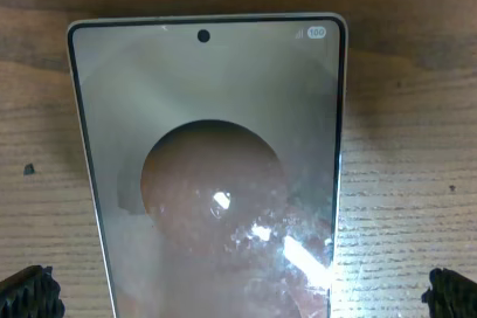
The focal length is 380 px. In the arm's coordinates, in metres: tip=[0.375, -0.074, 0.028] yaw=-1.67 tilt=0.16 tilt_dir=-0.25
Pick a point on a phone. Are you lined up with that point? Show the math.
Phone: at (209, 91)
Where the gripper would land: (246, 235)
Offset right in the picture ~ -0.010 m
Offset up in the picture ~ 0.046 m
Picture right, in the arm's axes = (cos(yaw), sin(yaw)) = (cos(-1.67), sin(-1.67)) = (-0.099, -0.995)
Picture up, in the arm's axes = (-sin(yaw), cos(yaw)) = (0.995, -0.099)
Move = offset right * picture right + offset up * picture up = -0.010 * (-0.099, -0.995) + 0.046 * (0.995, -0.099) = (0.047, 0.005) m
New position = tip + move = (0.375, -0.074) + (0.047, 0.005) = (0.422, -0.069) m
Length of the move = sqrt(0.047**2 + 0.005**2) = 0.047 m
Lined up (within 0.02 m)? 0.047 >= 0.02, so no
